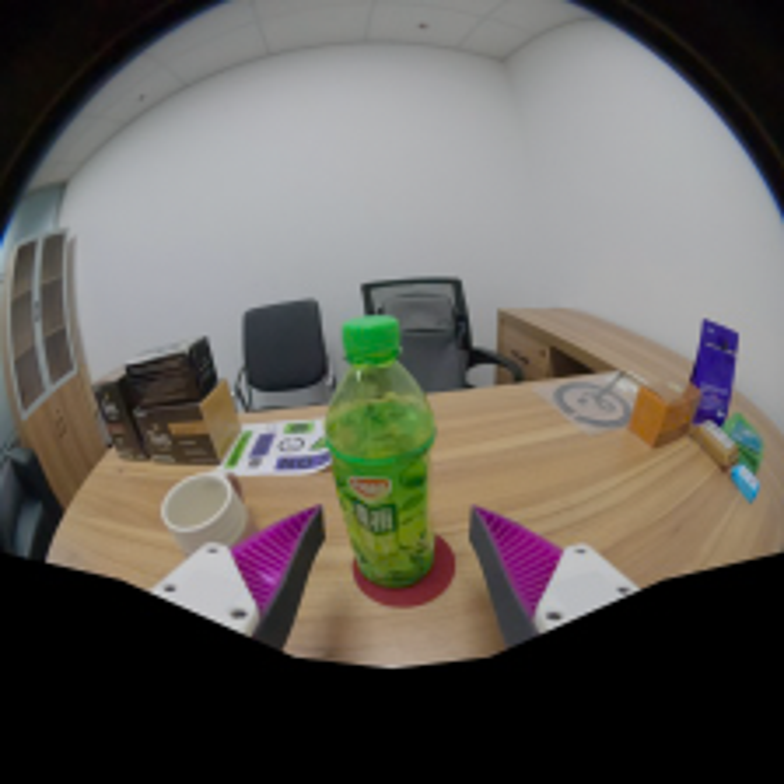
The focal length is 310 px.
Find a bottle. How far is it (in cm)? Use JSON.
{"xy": [383, 449], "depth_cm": 15.2}
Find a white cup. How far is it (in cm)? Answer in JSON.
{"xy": [204, 505], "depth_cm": 23.8}
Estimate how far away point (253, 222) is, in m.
1.287
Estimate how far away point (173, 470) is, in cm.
35.7
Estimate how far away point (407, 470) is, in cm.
15.9
